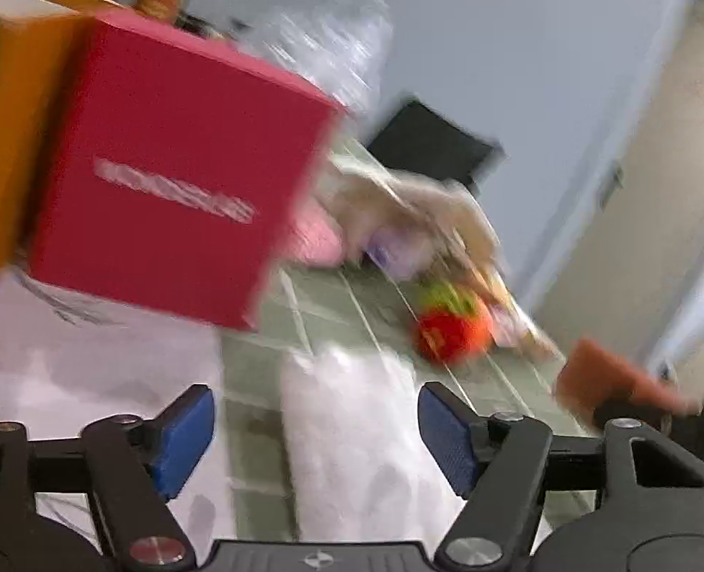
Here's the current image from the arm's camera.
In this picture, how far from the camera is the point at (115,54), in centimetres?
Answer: 17.6 cm
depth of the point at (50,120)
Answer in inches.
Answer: 7.4 in
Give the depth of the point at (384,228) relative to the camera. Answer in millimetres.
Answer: 370 mm
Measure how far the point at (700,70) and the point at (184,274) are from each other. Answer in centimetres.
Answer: 300.2 cm
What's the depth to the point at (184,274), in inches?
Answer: 9.2 in
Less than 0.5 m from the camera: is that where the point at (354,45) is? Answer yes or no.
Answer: no
